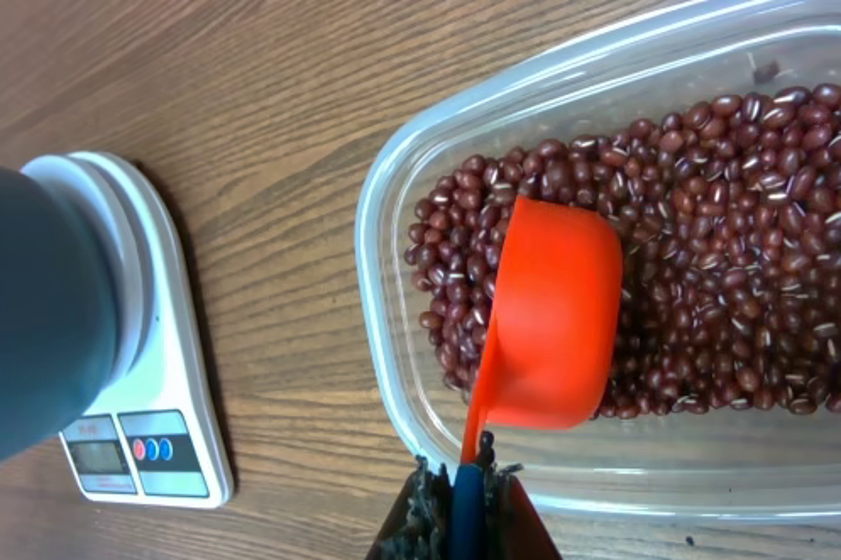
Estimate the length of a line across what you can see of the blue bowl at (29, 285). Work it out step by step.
Actual span: about 13.0 cm
Edges: (30, 180), (30, 445)
Apparent span = 445 - 180 = 265 px
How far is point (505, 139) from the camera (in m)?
0.165
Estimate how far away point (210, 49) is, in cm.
29.6
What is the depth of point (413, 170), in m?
0.164
